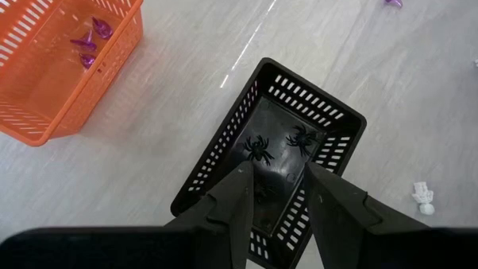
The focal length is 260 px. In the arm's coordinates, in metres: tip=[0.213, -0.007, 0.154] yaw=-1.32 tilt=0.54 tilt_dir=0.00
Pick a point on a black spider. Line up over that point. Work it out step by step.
Black spider: pixel (256, 148)
Going straight down, the gripper lands at: (243, 173)
Error right in the image: about 0.014 m
Error up in the image: about 0.025 m
Image right, in the arm's axes = (cos(yaw), sin(yaw)) = (cos(-1.32), sin(-1.32)) = (0.248, -0.969)
Image up, in the arm's axes = (-sin(yaw), cos(yaw)) = (0.969, 0.248)
Move = error right * image right + error up * image up = 0.014 * (0.248, -0.969) + 0.025 * (0.969, 0.248) = (0.028, -0.007) m
Goal = tip + move = (0.213, -0.007) + (0.028, -0.007) = (0.241, -0.014) m
Distance to move = sqrt(0.028^2 + (-0.007)^2) = 0.029 m
Lined up to begin with (within 0.02 m)? 0.029 >= 0.02, so no
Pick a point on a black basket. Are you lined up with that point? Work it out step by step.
Black basket: pixel (281, 103)
Going straight down, the gripper lands at: (243, 173)
Error right in the image: about 0.039 m
Error up in the image: about 0.074 m
Image right, in the arm's axes = (cos(yaw), sin(yaw)) = (cos(-1.32), sin(-1.32)) = (0.248, -0.969)
Image up, in the arm's axes = (-sin(yaw), cos(yaw)) = (0.969, 0.248)
Move = error right * image right + error up * image up = 0.039 * (0.248, -0.969) + 0.074 * (0.969, 0.248) = (0.081, -0.019) m
Goal = tip + move = (0.213, -0.007) + (0.081, -0.019) = (0.294, -0.026) m
Distance to move = sqrt(0.081^2 + (-0.019)^2) = 0.083 m
Lined up (within 0.02 m)? 0.083 >= 0.02, so no
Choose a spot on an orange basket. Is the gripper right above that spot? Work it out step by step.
Orange basket: pixel (52, 91)
Going straight down, the gripper lands at: (243, 173)
Error right in the image: about -0.190 m
Error up in the image: about 0.080 m
Image right, in the arm's axes = (cos(yaw), sin(yaw)) = (cos(-1.32), sin(-1.32)) = (0.248, -0.969)
Image up, in the arm's axes = (-sin(yaw), cos(yaw)) = (0.969, 0.248)
Move = error right * image right + error up * image up = -0.190 * (0.248, -0.969) + 0.080 * (0.969, 0.248) = (0.030, 0.204) m
Goal = tip + move = (0.213, -0.007) + (0.030, 0.204) = (0.243, 0.197) m
Distance to move = sqrt(0.030^2 + 0.204^2) = 0.206 m
Lined up (within 0.02 m)? 0.206 >= 0.02, so no
